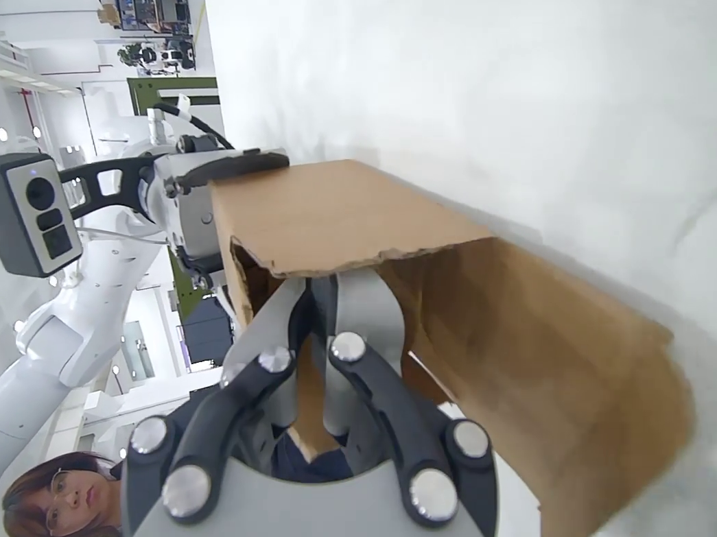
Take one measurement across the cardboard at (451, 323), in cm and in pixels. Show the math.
Actual size ≈ 16.7 cm
Endpoints: (257, 175), (653, 479)
Size in pixels = √((653 - 257)² + (479 - 175)²) = 499 px
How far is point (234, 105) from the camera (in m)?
0.471
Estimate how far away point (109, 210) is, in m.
0.300
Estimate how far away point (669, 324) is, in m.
0.066
